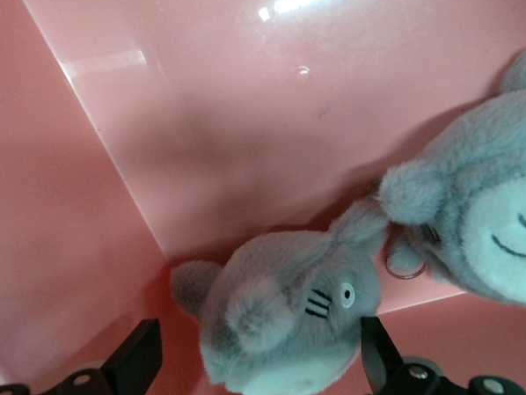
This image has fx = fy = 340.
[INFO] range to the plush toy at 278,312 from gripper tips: 0.048 m
